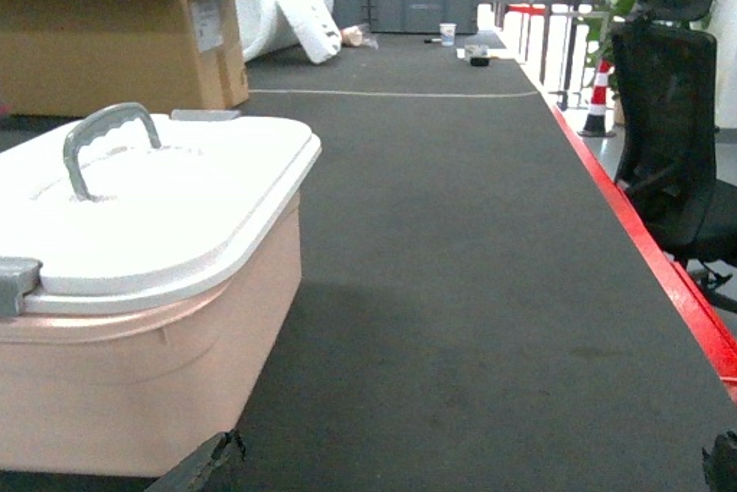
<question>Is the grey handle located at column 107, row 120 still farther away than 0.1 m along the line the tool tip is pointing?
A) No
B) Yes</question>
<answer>B</answer>
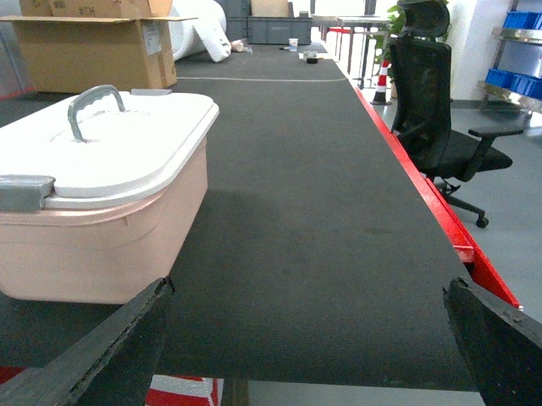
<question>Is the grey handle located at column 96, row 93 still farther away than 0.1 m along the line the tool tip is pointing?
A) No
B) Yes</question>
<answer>B</answer>
